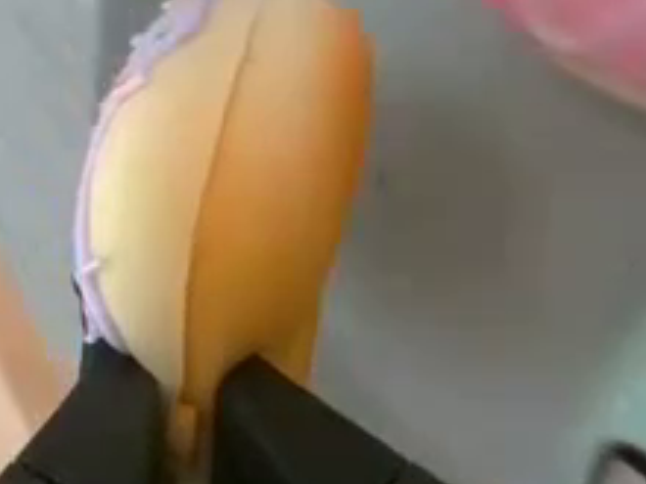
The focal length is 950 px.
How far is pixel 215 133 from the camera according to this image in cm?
10.3

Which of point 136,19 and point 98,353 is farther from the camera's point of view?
point 136,19

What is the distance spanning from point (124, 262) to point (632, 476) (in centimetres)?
6.9

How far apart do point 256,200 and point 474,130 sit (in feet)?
0.239

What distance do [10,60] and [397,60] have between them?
0.382 ft

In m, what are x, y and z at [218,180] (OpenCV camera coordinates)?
(-0.011, -0.007, 0.101)

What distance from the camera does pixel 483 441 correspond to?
17.1 cm

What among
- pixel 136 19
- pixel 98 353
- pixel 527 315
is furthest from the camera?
pixel 136 19

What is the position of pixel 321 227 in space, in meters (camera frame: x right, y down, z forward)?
(-0.001, -0.002, 0.108)

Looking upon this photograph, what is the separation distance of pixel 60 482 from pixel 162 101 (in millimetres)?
49

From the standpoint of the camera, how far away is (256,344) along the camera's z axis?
0.102 m

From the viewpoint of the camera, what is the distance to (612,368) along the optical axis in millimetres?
159

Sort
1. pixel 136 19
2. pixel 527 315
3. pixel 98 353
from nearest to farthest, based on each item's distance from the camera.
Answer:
pixel 98 353 → pixel 527 315 → pixel 136 19

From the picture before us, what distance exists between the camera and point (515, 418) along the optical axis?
0.168 m

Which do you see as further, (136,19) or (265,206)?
(136,19)

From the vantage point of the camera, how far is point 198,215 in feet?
0.328

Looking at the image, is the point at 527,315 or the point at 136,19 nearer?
the point at 527,315

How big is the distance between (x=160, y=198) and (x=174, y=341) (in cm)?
1.5

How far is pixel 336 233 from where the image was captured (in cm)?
11.1

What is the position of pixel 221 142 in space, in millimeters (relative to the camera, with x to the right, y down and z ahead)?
(-11, -11, 103)

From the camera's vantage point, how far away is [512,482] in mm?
169

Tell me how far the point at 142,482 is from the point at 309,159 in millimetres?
46

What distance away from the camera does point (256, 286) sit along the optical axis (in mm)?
101
